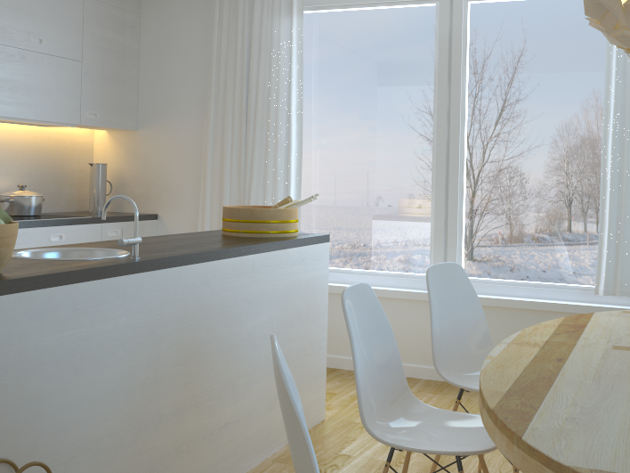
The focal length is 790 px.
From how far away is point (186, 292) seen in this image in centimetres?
292

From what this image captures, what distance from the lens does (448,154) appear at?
4.95 metres

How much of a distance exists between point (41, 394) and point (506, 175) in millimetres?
3263

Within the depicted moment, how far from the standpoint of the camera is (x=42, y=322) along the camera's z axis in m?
2.28

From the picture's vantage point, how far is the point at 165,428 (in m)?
2.86

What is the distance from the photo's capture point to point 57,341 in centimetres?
234

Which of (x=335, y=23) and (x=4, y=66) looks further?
(x=335, y=23)

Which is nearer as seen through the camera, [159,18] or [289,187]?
[289,187]

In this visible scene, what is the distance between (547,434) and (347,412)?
2704mm

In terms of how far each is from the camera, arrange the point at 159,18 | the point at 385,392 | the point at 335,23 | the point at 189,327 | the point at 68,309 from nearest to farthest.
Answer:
the point at 68,309, the point at 385,392, the point at 189,327, the point at 335,23, the point at 159,18

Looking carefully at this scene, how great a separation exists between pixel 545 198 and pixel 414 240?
2.89 ft

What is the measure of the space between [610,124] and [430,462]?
2.18m

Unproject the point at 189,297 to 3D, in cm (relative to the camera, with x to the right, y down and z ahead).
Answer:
(-45, 22, 294)

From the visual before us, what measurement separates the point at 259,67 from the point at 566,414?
154 inches

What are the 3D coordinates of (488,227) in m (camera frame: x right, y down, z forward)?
(1.08, -0.05, 4.85)

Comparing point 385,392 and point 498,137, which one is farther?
point 498,137

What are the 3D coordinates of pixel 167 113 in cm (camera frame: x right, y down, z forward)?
(-106, -89, 568)

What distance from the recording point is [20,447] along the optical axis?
2.24 m

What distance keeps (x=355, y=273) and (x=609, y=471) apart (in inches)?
150

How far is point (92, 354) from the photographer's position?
2.48 m

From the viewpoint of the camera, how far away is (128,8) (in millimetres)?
5609

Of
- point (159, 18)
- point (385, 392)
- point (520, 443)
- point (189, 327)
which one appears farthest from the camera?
point (159, 18)

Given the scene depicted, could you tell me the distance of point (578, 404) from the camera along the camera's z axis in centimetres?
184
